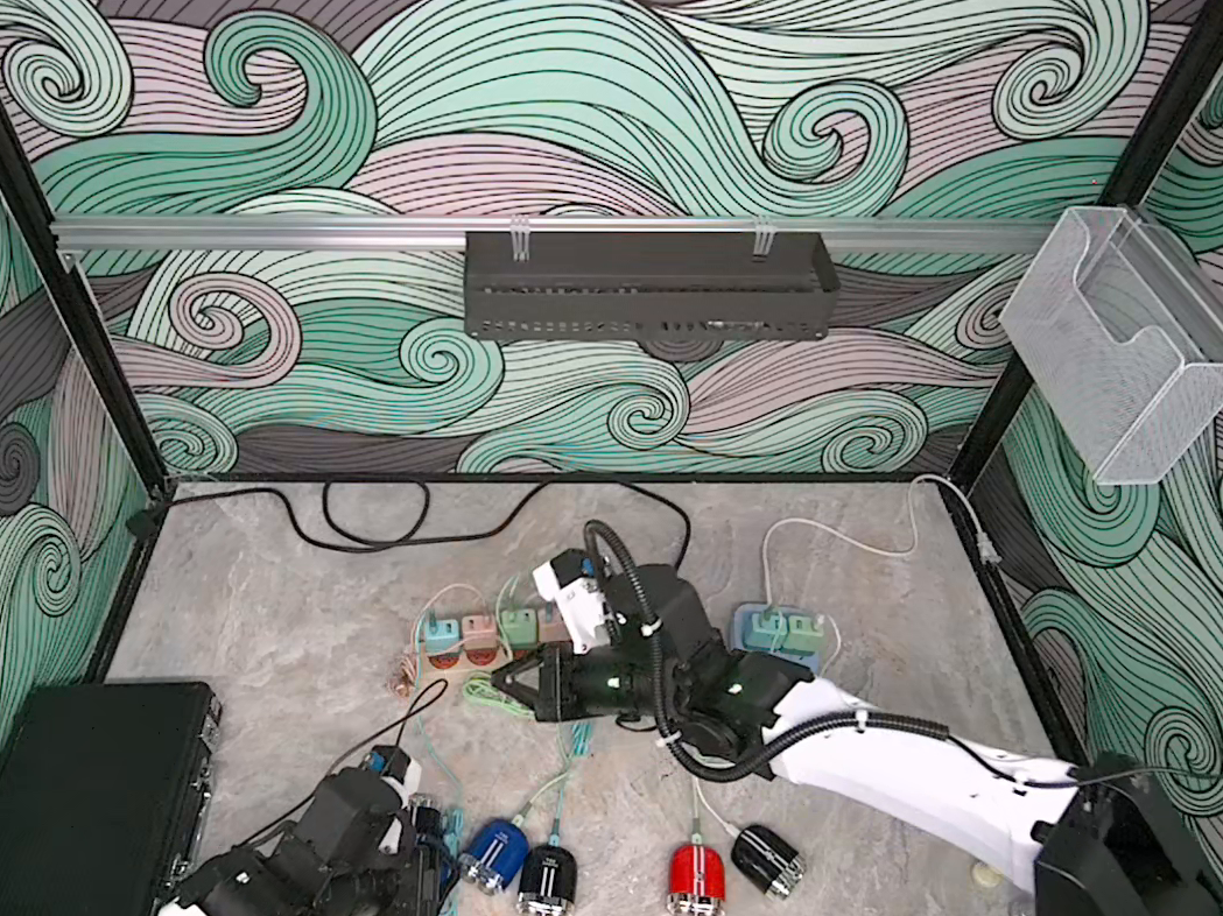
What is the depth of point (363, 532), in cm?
117.1
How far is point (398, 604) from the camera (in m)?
1.09
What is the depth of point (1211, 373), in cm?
78.4
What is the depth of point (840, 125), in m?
0.90
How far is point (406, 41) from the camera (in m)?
0.84
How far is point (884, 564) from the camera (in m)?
1.14
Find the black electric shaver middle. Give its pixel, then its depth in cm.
(549, 883), 83.5 cm
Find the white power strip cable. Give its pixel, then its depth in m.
(991, 552), 1.188 m
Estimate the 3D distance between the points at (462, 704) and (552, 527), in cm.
30.8
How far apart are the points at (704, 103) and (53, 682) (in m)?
0.98
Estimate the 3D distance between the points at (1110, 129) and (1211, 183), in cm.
11.6
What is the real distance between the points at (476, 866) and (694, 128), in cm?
79.9
